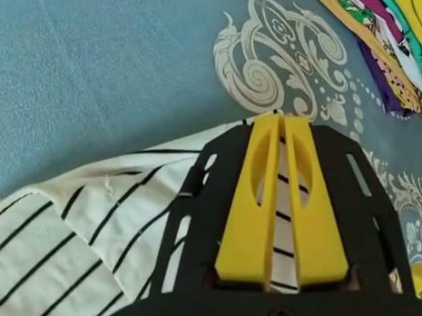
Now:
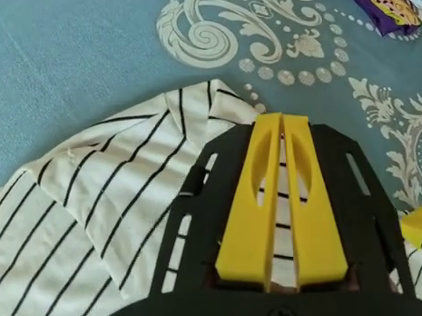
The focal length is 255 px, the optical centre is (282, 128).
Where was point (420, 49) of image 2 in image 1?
[410, 130]
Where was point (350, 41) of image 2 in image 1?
[365, 113]
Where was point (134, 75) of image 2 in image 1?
[186, 101]
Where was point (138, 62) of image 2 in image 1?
[191, 86]
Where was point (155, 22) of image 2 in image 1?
[212, 44]
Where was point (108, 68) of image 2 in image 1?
[157, 82]
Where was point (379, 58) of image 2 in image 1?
[382, 133]
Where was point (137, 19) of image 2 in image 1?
[194, 33]
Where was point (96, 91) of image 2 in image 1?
[141, 106]
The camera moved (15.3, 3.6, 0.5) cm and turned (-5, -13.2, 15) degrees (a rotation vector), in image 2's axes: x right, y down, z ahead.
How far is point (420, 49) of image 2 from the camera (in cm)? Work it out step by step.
Same point in image 1: (410, 130)
Lens distortion: too large to triangulate
Depth ≈ 60.1 cm
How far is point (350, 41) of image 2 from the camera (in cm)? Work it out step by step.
Same point in image 1: (365, 113)
Lens distortion: too large to triangulate
Depth ≈ 50.8 cm
